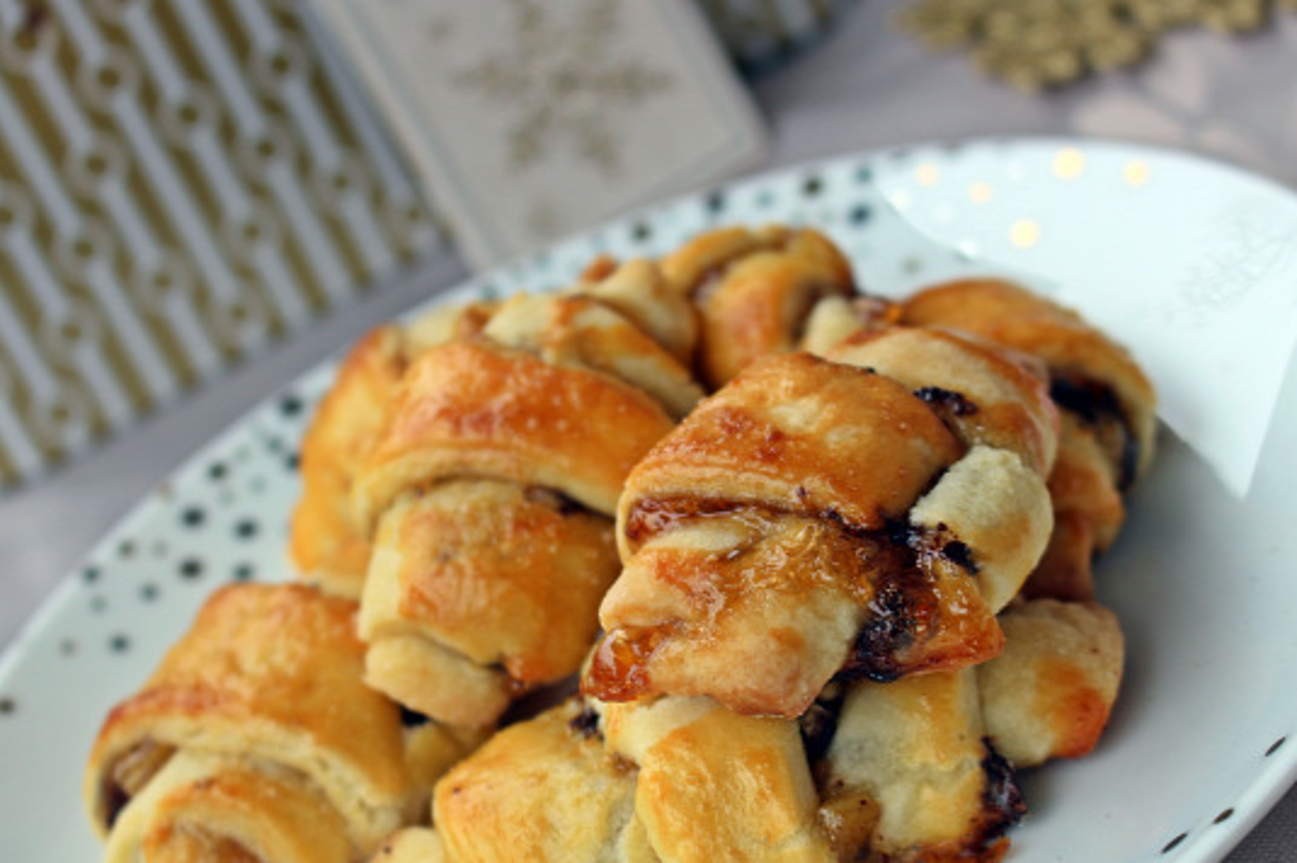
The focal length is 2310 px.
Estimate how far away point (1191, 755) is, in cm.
26.5
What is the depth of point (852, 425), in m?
0.26
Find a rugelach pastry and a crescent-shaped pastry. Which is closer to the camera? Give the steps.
Rugelach pastry: pixel (512, 488), depth: about 29.2 cm
Crescent-shaped pastry: pixel (832, 527), depth: about 25.6 cm
Depths: 25.6 < 29.2
Closer to the camera: crescent-shaped pastry
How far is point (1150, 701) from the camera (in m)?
0.27
